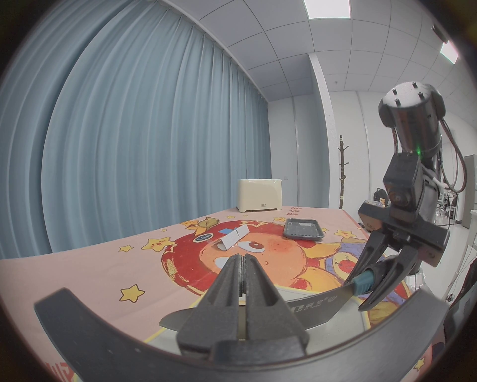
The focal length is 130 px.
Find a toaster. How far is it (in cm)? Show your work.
Pixel: (259, 194)
Edge pixels: (237, 196), (282, 195)
Apparent size = sqrt((282 - 237)^2 + (196 - 195)^2) = 45 px
Real size: about 22.8 cm
Distance = focal length * real size / apparent size = 130 * 22.8 / 45 = 65.9 cm
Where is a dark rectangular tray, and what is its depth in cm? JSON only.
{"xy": [303, 229], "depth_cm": 35.3}
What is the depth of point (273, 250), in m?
0.260
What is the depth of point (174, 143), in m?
0.896
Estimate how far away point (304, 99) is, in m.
2.304
